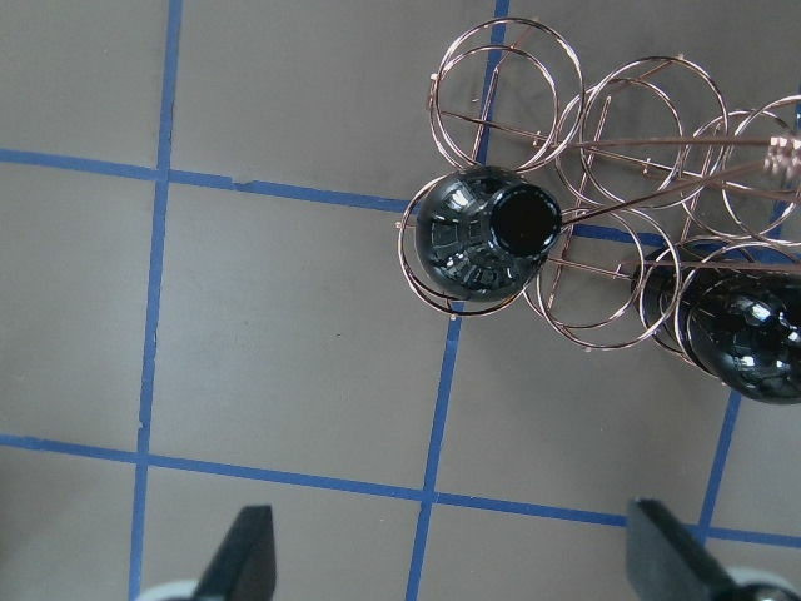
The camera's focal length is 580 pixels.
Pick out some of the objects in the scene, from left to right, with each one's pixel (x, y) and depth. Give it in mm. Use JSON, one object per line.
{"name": "black glossy bottle", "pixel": [483, 233], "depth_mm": 208}
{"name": "black glossy bottle", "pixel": [744, 328], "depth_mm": 308}

